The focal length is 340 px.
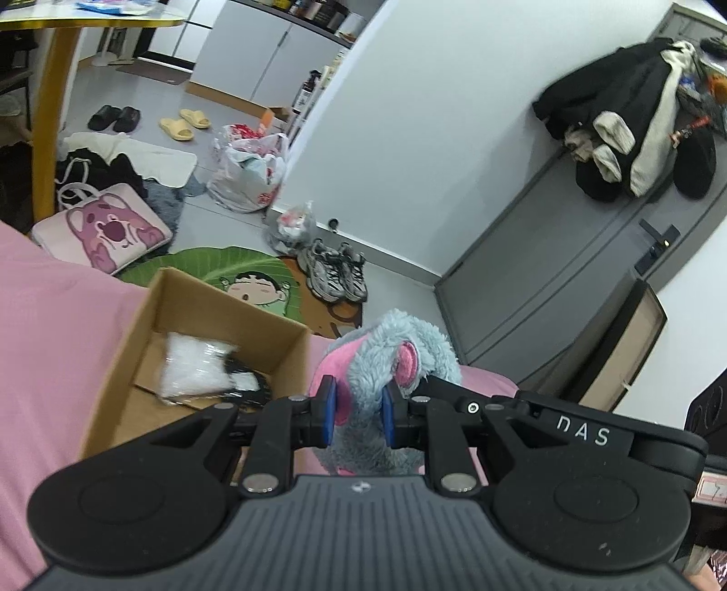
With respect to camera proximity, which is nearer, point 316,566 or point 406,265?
point 316,566

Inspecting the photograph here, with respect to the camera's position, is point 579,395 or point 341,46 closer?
point 579,395

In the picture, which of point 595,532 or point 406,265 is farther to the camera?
point 406,265

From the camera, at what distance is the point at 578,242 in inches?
41.35

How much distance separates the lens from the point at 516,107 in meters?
1.045

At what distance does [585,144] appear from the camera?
886 millimetres

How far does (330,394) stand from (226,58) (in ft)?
7.835

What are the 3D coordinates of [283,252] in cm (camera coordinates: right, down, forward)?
(-28.1, -18.8, 121.9)

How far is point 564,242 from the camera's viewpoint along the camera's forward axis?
1.106 m

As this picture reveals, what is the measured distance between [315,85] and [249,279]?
2.857 feet

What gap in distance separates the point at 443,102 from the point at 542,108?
39.8 cm

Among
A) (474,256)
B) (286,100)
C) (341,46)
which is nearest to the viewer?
(474,256)

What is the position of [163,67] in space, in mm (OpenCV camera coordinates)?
(-1557, -1866, 1840)

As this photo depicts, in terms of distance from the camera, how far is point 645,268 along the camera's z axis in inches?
30.89

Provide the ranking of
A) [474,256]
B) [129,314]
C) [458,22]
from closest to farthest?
1. [129,314]
2. [458,22]
3. [474,256]

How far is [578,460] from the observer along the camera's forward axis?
0.058 meters

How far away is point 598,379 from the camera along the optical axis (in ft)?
1.999

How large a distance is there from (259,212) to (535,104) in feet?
3.936

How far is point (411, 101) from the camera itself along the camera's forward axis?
3.396ft

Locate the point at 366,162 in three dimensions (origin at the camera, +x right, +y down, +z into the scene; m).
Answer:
(0.028, -0.533, 1.203)

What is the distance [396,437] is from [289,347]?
242mm

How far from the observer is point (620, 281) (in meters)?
0.551

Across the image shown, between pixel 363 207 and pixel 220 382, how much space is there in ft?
3.839
